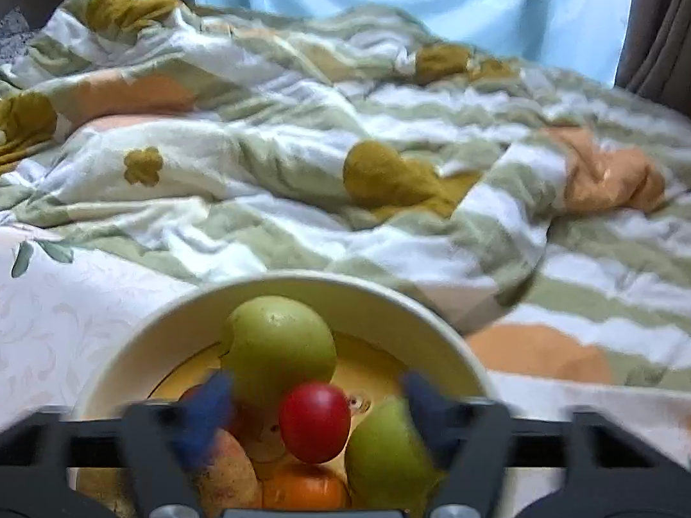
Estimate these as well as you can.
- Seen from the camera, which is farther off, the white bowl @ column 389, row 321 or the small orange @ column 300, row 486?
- The white bowl.
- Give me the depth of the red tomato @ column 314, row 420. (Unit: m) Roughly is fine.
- 0.16 meters.
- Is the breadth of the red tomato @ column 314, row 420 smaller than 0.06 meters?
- Yep.
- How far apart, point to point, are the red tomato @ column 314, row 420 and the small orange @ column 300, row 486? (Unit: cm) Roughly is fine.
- 3 centimeters.
